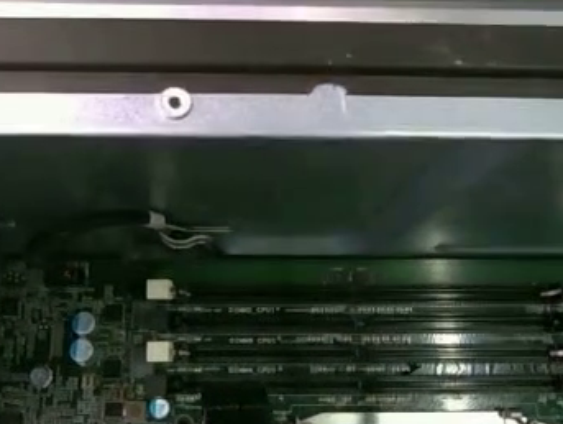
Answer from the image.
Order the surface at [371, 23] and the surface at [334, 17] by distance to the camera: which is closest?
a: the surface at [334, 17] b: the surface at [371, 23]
b

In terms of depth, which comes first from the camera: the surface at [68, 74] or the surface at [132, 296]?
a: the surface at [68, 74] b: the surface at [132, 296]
a

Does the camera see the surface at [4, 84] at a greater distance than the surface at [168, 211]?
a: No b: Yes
a

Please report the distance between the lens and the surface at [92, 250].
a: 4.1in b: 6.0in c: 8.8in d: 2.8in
c

